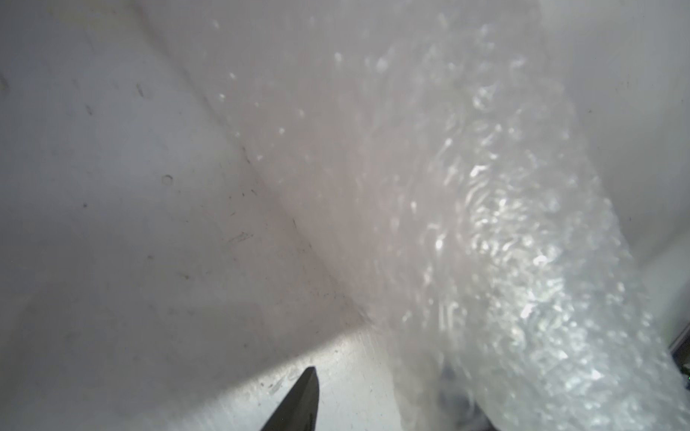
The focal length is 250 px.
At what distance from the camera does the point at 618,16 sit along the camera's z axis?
0.655 feet

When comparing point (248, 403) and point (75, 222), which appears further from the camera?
point (248, 403)

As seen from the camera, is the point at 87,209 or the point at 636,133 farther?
the point at 636,133

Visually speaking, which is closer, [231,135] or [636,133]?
[231,135]

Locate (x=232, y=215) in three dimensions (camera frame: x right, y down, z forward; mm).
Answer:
(-47, 0, 107)

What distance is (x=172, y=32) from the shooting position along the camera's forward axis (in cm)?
9.8

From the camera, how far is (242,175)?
0.352 feet

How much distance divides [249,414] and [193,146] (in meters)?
0.11

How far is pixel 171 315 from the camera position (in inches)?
3.95

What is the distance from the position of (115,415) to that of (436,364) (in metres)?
0.13

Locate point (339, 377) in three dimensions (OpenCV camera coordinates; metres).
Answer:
(-0.002, 0.079, 0.128)

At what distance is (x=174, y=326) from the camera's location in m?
0.10

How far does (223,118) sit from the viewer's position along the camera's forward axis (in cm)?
10.5

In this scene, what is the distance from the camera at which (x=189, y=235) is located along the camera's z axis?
101 mm

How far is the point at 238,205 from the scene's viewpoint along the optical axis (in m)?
0.11

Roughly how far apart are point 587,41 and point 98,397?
0.34m

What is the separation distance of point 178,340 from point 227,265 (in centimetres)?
3.3

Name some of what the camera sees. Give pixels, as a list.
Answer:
- bubble wrap (492, 227)
